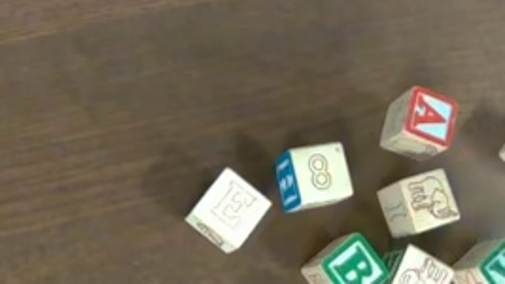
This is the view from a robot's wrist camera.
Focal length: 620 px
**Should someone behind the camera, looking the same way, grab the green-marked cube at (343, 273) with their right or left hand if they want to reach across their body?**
left

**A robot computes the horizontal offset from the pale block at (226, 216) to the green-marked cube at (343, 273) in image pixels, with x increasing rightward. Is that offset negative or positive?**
positive

